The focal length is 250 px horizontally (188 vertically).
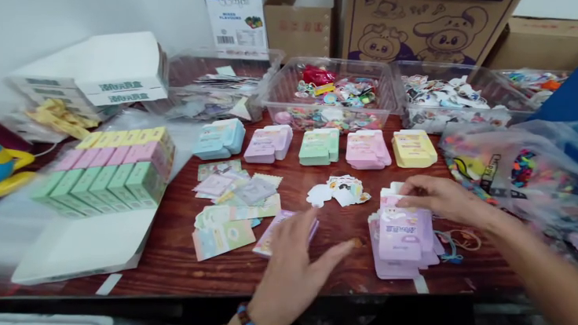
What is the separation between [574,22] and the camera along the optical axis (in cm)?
67.3

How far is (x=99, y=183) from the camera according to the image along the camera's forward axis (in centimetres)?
45.8

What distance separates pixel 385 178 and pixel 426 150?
0.446ft

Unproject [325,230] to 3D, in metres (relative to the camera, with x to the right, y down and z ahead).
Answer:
(0.068, 0.160, 0.442)

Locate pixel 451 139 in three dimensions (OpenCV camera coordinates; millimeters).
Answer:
(423, -79, 574)

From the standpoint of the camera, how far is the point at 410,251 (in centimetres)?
34.7

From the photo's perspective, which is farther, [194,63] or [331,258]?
[194,63]

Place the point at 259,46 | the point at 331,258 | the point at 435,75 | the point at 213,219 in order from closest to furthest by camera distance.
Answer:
1. the point at 331,258
2. the point at 213,219
3. the point at 435,75
4. the point at 259,46

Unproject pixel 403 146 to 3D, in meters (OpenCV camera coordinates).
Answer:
(0.276, -0.053, 0.552)

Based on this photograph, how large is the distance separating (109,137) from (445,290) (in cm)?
70.7

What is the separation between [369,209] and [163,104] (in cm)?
66.0

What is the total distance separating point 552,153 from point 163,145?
737mm

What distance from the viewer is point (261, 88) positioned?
66.1 centimetres

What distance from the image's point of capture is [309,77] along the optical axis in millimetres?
880

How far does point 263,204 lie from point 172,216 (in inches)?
6.58

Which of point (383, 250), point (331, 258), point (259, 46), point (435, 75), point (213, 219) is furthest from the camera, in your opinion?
point (259, 46)

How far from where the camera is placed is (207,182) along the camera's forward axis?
0.56 metres

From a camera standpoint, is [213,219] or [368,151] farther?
[368,151]

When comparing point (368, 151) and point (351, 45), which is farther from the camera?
point (351, 45)

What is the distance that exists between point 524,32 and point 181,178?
1.27 m

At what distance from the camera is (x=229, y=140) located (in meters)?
0.59

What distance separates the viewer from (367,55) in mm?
923

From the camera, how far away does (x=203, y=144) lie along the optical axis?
60.4 centimetres
